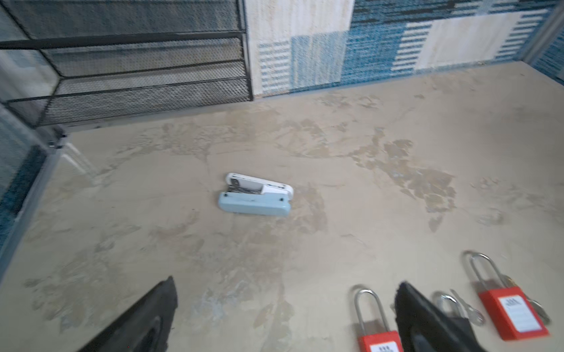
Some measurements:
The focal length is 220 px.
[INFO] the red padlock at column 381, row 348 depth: 23.2 centimeters
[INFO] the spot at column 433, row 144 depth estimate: 41.9 centimeters
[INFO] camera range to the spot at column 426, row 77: 54.7 centimeters
